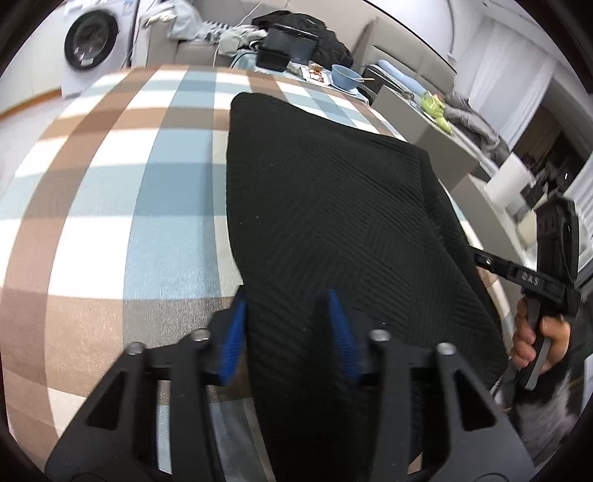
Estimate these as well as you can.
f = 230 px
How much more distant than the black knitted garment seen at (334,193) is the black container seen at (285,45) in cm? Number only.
62.8
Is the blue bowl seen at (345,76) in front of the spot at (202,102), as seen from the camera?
No
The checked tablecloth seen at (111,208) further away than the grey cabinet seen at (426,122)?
No
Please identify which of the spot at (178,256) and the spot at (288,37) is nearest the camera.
spot at (178,256)
